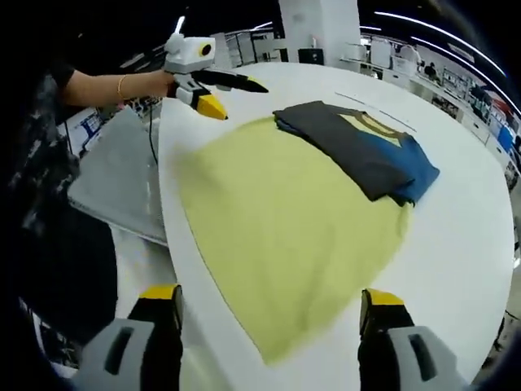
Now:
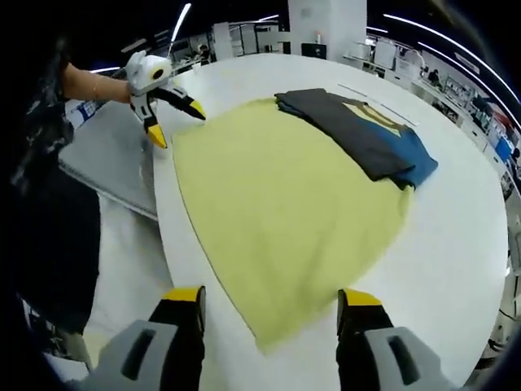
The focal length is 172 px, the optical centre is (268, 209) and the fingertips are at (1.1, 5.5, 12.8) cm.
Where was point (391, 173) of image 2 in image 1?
[390, 190]
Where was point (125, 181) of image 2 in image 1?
[134, 210]
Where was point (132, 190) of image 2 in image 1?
[141, 220]
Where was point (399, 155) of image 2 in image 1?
[398, 168]
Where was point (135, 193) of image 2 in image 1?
[145, 223]
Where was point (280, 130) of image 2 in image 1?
[279, 151]
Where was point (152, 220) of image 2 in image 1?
[163, 246]
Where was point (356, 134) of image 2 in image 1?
[355, 150]
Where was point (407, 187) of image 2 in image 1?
[406, 204]
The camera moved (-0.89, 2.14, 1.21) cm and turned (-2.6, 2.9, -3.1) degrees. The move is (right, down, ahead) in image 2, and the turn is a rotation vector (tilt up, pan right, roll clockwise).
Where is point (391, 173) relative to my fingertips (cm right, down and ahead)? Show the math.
Match in image 1: (390, 190)
Lens distortion: too large to triangulate
Depth by eye ≈ 18.3 cm
Right of the camera ≈ 16.4 cm
Down from the camera ≈ -4.9 cm
From the fingertips = (right, down, depth) - fingertips = (16.4, -4.9, 18.3) - (1.1, 5.5, 12.8) = (15.3, -10.4, 5.5) cm
Between the fingers? no
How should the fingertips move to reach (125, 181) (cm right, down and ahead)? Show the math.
Match in image 1: (134, 210)
Lens distortion: too large to triangulate
Depth by eye ≈ 17.4 cm
Right of the camera ≈ -19.7 cm
Down from the camera ≈ -4.0 cm
From the fingertips = (right, down, depth) - fingertips = (-19.7, -4.0, 17.4) - (1.1, 5.5, 12.8) = (-20.8, -9.5, 4.6) cm
Between the fingers? no
